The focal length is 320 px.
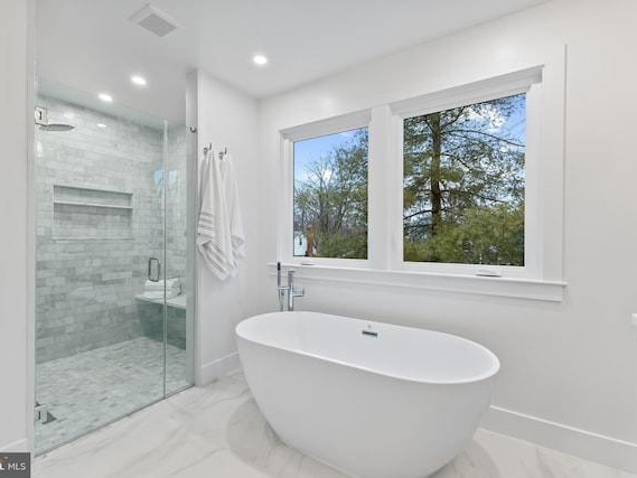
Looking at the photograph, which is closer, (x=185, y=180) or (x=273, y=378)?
(x=273, y=378)

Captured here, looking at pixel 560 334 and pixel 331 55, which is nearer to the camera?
pixel 560 334

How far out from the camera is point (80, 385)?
2.15 metres

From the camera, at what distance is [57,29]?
1.91m

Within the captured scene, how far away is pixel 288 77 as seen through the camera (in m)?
2.57

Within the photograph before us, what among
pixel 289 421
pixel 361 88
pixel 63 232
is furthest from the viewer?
pixel 361 88

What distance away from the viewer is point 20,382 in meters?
1.52

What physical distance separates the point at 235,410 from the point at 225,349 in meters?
0.66

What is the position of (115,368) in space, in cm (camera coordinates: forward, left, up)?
(233, 149, -96)

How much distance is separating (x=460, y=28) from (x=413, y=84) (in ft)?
1.26

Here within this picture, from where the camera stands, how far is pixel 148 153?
2415 mm

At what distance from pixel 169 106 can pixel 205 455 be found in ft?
9.64

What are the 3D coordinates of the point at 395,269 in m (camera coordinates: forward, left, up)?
(2.33, -0.55, -0.22)

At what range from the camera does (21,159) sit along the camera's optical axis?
1.54m

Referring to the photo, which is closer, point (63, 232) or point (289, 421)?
point (289, 421)

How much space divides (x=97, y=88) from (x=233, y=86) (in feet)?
3.78

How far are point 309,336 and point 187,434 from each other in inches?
38.2

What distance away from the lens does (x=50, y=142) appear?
1.94m

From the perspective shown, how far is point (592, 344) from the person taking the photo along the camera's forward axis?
166cm

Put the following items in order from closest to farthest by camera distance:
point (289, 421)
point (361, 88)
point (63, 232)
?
point (289, 421) < point (63, 232) < point (361, 88)

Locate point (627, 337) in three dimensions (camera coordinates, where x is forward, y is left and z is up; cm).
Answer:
(158, -148, -47)

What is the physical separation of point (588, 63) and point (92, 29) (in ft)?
9.15

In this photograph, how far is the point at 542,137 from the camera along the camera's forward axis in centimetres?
179
